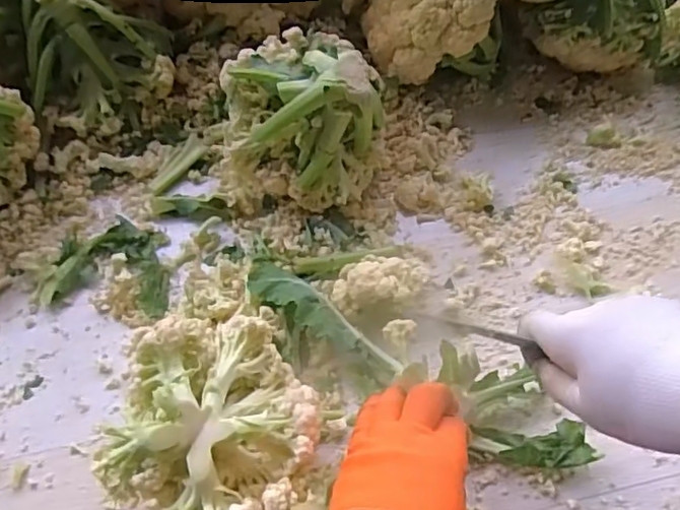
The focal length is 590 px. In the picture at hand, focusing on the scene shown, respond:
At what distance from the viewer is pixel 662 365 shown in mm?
311

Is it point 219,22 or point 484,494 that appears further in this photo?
point 219,22

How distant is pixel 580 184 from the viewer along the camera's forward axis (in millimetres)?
612

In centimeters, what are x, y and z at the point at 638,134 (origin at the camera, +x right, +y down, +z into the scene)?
(32.0, -12.9, 63.5)

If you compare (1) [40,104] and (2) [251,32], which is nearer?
(1) [40,104]

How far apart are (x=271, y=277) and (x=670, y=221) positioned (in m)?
0.393

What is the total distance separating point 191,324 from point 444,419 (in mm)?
189

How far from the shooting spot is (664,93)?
0.676 meters

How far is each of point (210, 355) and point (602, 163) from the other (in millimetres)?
451

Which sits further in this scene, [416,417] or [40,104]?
[40,104]

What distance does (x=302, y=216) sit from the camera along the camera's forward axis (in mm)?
573

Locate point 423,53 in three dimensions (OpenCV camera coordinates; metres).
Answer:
(0.086, -0.206, 0.607)

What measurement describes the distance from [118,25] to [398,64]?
11.06 inches

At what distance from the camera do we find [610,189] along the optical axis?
1.988 feet

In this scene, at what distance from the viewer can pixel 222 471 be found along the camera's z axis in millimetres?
407

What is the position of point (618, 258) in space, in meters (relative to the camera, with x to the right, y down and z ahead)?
(0.263, 0.003, 0.561)

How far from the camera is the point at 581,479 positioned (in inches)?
17.75

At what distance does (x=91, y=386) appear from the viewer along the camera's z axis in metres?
0.485

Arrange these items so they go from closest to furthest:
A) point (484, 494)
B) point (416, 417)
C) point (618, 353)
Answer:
point (618, 353)
point (416, 417)
point (484, 494)

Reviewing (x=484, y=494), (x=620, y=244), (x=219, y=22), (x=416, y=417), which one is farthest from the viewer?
(x=219, y=22)

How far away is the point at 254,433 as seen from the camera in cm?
39.5

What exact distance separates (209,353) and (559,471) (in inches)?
10.93

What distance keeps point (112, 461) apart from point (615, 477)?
0.367 m
